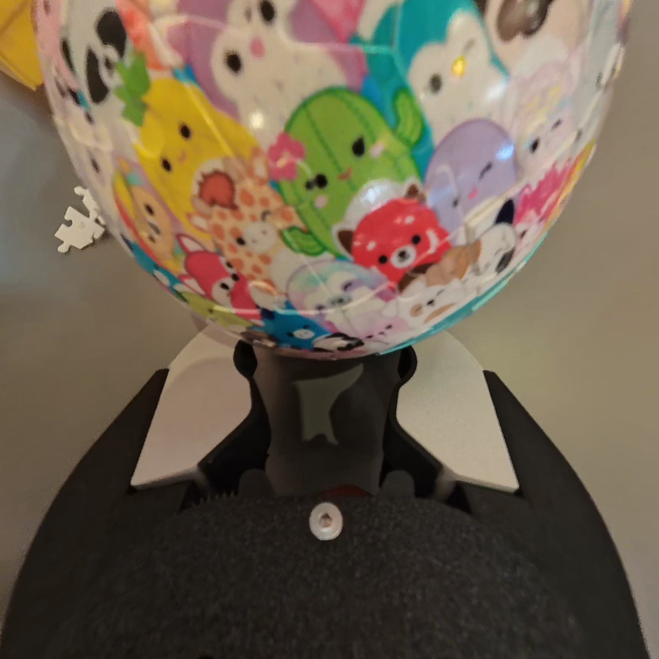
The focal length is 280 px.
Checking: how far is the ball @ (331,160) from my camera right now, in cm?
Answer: It's roughly 3.4cm from the lens.
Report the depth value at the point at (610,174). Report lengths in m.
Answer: It's roughly 0.141m from the lens.
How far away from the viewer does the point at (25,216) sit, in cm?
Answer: I'd say 20.2cm.
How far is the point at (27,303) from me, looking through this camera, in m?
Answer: About 0.186m.
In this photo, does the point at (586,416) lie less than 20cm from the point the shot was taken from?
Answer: Yes.
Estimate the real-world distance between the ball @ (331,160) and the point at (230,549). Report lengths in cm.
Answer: Roughly 6.0cm in a straight line.
